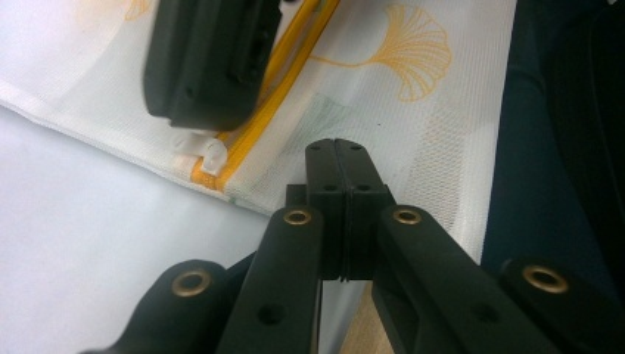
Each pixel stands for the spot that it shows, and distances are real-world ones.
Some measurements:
> I'm wondering how far the spot at (248, 22) is from the spot at (335, 25).
7.2cm
> Depth to the spot at (294, 332), please.
3.7cm
> Quick one: the spot at (462, 111) or the spot at (96, 322), which is farther out from the camera?
the spot at (462, 111)
> camera to the spot at (214, 242) distance pls
10.5cm
> quick q: the spot at (248, 22) farther from cam than the spot at (335, 25)? Reply YES or NO.
NO
> For this image, determine the depth of the spot at (276, 126).
12.4cm
